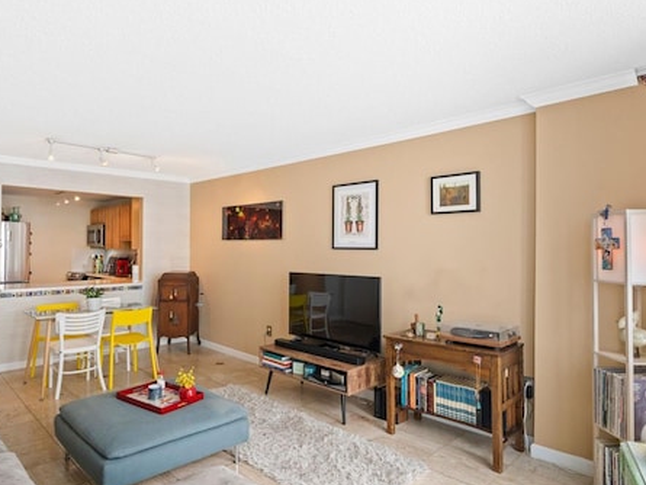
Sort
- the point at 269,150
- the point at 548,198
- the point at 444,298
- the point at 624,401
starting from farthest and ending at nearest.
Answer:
the point at 269,150, the point at 444,298, the point at 548,198, the point at 624,401

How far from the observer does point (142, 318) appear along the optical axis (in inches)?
173

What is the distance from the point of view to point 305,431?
3.28 metres

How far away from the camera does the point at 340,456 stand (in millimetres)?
2916

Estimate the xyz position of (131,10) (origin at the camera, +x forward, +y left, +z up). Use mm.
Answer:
(1769, 819, 986)

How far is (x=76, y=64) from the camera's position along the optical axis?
227cm

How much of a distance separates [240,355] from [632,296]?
413cm

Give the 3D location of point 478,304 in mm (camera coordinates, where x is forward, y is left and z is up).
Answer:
(3445, -1171, -473)

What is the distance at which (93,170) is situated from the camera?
5216 mm

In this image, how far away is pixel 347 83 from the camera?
2748mm

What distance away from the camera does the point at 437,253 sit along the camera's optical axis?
145 inches

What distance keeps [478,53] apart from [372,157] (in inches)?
71.7

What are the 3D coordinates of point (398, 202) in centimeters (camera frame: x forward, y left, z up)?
(394, -65, 36)

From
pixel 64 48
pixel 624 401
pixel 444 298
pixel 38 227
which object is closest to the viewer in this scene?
pixel 64 48

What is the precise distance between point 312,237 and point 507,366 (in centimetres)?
230

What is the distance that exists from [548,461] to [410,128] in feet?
8.67

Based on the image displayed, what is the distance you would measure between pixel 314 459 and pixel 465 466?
0.98 metres

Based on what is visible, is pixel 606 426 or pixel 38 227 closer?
pixel 606 426

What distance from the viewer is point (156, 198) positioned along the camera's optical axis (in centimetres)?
590

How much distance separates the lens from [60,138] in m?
3.79

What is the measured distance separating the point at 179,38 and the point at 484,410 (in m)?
2.95

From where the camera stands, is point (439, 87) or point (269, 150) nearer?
point (439, 87)

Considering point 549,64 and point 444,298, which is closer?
point 549,64
